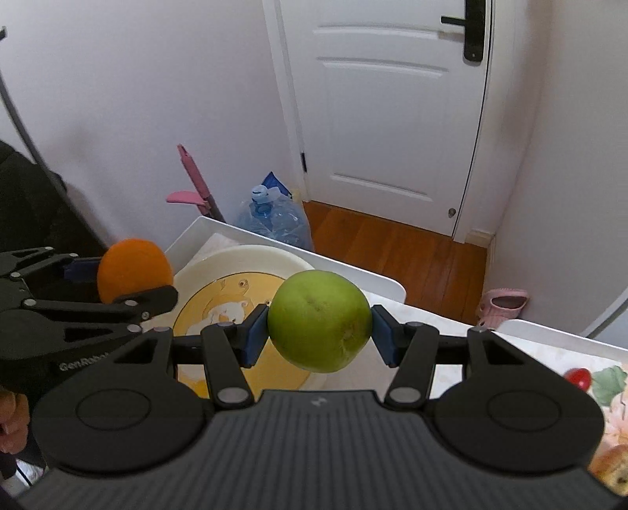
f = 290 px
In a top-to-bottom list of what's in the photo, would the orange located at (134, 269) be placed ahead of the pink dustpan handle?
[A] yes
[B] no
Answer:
B
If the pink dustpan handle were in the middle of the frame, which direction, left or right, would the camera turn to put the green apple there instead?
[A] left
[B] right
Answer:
B
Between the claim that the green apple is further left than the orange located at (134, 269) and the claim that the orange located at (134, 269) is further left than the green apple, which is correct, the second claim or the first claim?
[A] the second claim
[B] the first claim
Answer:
A
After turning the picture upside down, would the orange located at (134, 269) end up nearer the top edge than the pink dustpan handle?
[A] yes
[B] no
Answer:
A
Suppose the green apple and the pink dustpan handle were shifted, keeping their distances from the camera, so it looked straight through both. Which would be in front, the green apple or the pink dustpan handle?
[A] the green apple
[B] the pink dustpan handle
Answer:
A
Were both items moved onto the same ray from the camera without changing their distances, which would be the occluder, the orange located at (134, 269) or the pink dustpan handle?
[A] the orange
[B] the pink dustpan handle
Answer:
A
